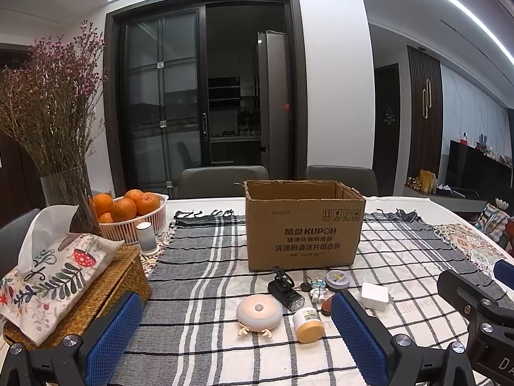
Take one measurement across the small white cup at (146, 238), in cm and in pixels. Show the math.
Physical size: about 8.4 cm
Edges: (143, 222), (151, 256)
Size in pixels = sqrt((151 - 143)^2 + (256 - 222)^2) = 35 px
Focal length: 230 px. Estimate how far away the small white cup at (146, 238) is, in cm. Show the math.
Depth = focal length * physical size / size in pixels = 230 * 8.4 / 35 = 55.2 cm
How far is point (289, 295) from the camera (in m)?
0.360
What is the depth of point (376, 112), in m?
2.881
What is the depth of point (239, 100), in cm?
333.0
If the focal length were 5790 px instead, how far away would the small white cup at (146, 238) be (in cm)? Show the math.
Depth = focal length * physical size / size in pixels = 5790 * 8.4 / 35 = 1389.6 cm
